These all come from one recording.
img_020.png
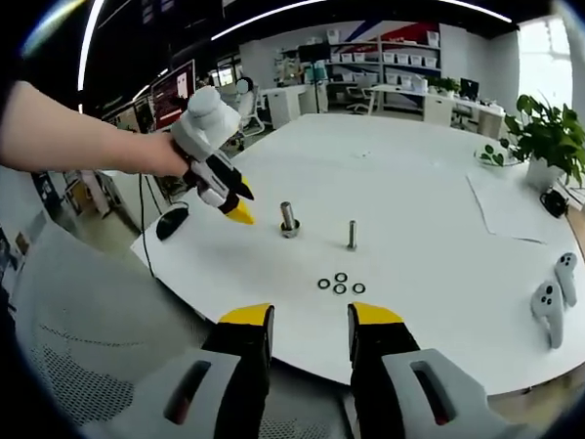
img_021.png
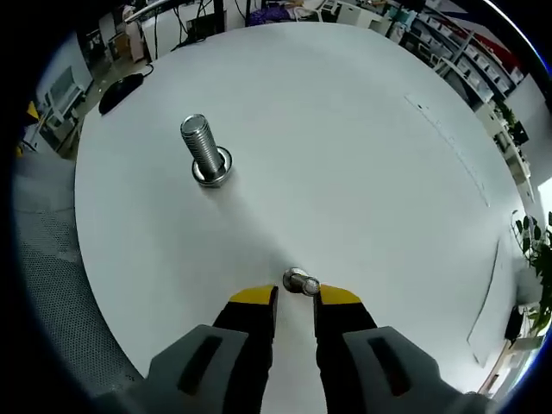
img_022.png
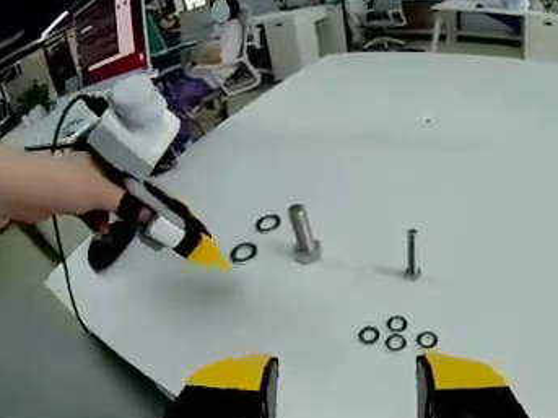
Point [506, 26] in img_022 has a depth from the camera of 376 cm.
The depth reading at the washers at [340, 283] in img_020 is 29 cm.
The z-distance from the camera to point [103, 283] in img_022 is 45 cm.
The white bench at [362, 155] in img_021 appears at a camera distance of 18 cm.
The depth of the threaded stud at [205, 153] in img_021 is 12 cm.
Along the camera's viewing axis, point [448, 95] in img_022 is 68 cm out.
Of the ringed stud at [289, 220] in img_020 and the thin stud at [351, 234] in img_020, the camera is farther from the ringed stud.
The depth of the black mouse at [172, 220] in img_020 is 48 cm.
